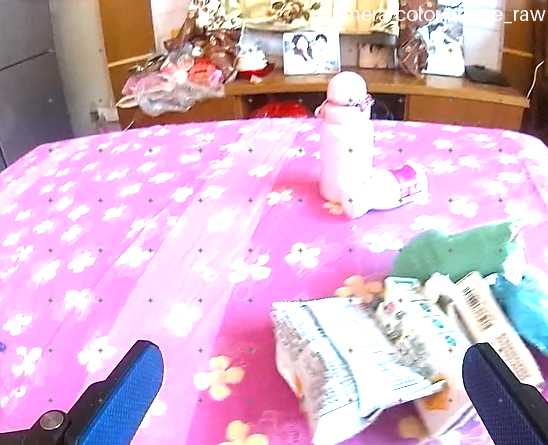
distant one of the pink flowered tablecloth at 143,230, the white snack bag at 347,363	the pink flowered tablecloth
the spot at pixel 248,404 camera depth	242 mm
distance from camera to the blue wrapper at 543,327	191 mm
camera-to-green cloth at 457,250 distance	256 mm
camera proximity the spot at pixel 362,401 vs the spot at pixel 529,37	the spot at pixel 362,401
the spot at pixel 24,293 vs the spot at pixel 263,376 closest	the spot at pixel 263,376
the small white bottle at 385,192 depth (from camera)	420 mm
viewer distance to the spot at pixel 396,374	194 mm
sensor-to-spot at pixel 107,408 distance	75 mm
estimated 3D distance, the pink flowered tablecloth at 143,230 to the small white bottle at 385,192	318 mm
